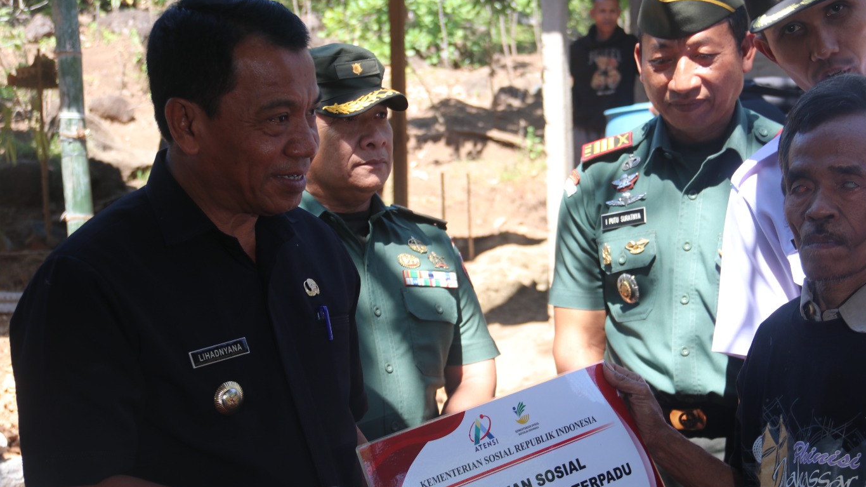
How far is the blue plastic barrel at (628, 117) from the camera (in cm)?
455.5
